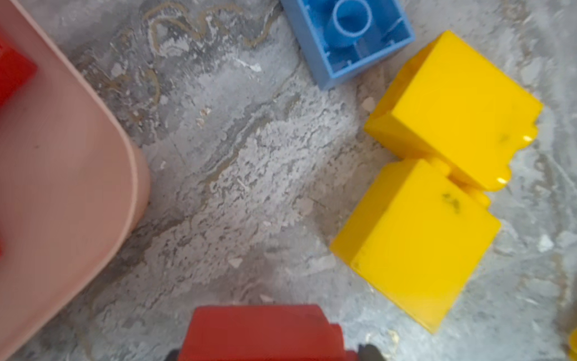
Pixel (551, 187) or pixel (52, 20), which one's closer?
pixel (52, 20)

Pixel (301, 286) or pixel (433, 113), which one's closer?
pixel (433, 113)

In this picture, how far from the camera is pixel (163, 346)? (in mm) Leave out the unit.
139

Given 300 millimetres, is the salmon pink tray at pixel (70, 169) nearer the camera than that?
yes

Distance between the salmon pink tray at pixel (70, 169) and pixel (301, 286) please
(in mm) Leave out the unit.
95

